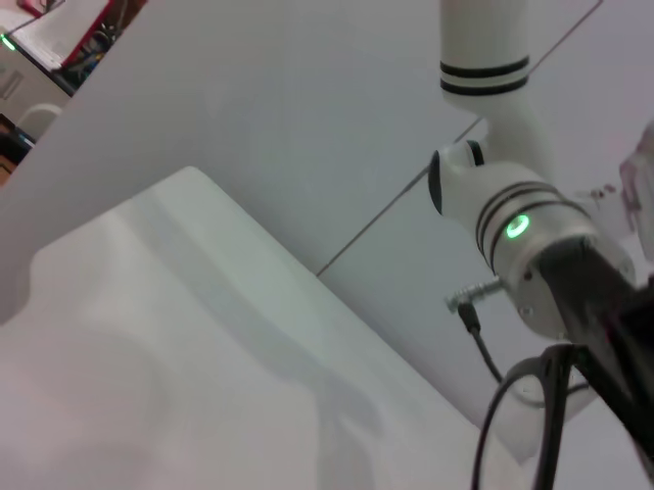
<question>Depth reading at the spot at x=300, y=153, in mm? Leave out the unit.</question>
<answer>756</answer>
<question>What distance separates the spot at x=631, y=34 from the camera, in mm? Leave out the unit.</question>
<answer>694</answer>
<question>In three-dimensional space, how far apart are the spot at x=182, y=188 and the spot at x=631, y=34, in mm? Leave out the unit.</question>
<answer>522</answer>
